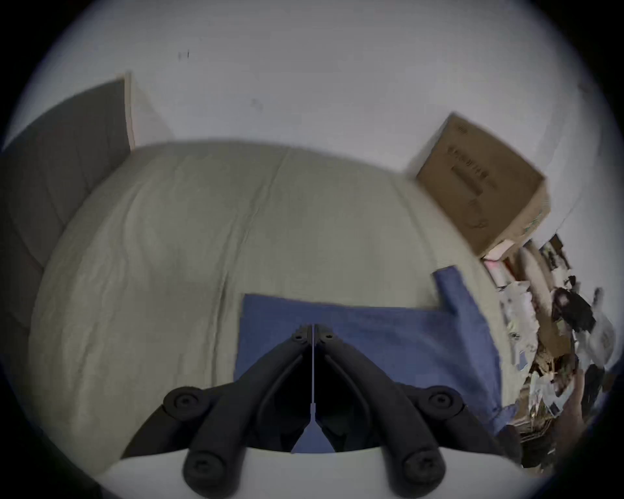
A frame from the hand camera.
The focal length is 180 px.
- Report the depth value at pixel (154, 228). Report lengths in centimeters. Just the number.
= 28.9
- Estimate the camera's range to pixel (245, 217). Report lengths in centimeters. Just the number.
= 37.3
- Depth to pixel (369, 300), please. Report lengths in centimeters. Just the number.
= 32.0
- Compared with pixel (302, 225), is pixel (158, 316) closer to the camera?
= Yes.
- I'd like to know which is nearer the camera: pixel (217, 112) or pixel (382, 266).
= pixel (382, 266)
